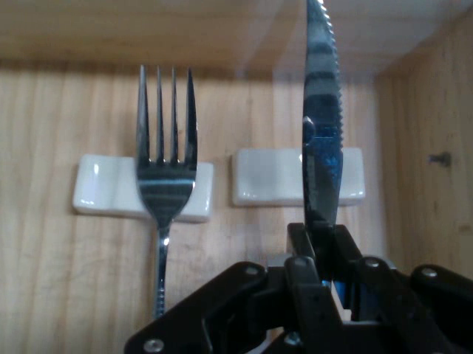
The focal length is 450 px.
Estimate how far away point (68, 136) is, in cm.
26.0
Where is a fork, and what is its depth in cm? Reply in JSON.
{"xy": [166, 182], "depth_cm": 23.4}
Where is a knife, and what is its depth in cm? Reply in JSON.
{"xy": [322, 158], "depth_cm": 17.1}
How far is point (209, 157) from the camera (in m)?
0.26
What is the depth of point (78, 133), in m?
0.26
